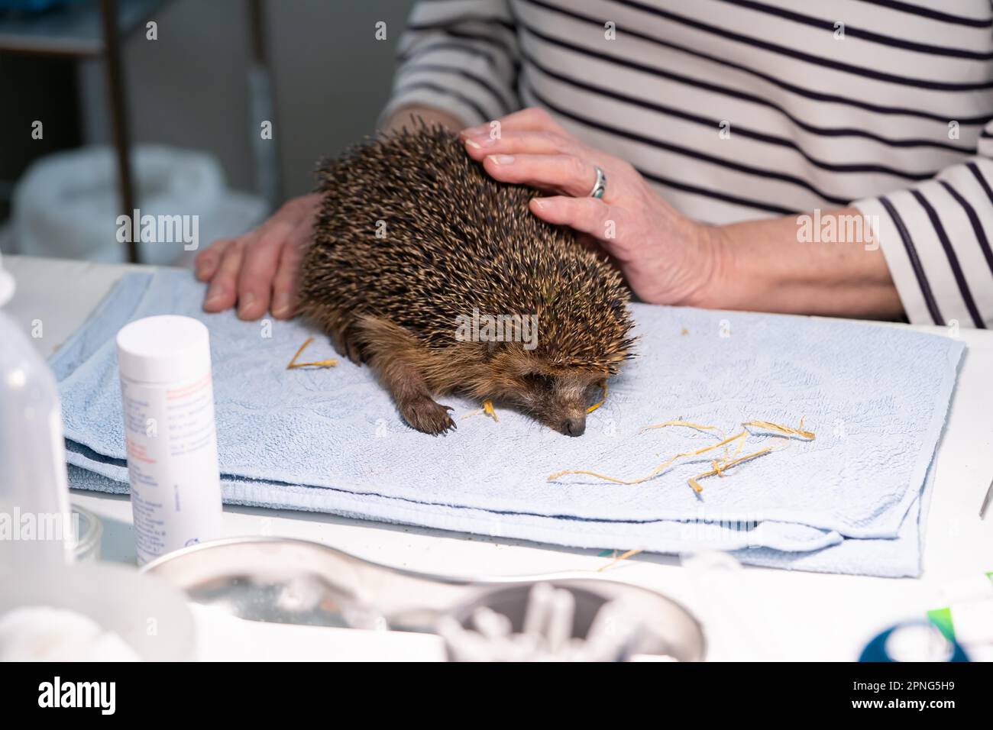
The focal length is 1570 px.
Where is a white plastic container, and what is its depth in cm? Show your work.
Pixel: (169, 433)
Edges: (163, 316), (177, 548)
Apparent span = sqrt((177 - 163)^2 + (548 - 316)^2) = 232 px
Actual span: about 12.4 cm
Distance from the camera = focal length * actual span / apparent span = 1570 * 12.4 / 232 = 83.9 cm
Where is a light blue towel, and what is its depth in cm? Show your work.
Pixel: (519, 459)
Edges: (66, 410), (929, 459)
Apparent span = sqrt((929 - 66)^2 + (459 - 410)^2) = 864 px
Actual span: about 55.1 cm
Distance from the camera = focal length * actual span / apparent span = 1570 * 55.1 / 864 = 100.1 cm
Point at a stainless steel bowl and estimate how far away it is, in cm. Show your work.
Pixel: (377, 589)
Edges: (143, 569), (699, 625)
Apparent span = sqrt((699 - 143)^2 + (625 - 569)^2) = 559 px
Actual span: about 29.9 cm
Distance from the camera = focal length * actual span / apparent span = 1570 * 29.9 / 559 = 84.0 cm
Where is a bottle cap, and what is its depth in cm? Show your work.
Pixel: (164, 350)
Edges: (118, 350), (209, 347)
Apparent span = sqrt((209 - 118)^2 + (350 - 347)^2) = 91 px
Actual span: about 4.8 cm
Distance from the camera = focal length * actual span / apparent span = 1570 * 4.8 / 91 = 82.8 cm
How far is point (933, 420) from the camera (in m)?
1.018
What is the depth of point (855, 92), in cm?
123.3
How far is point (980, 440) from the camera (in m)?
1.022
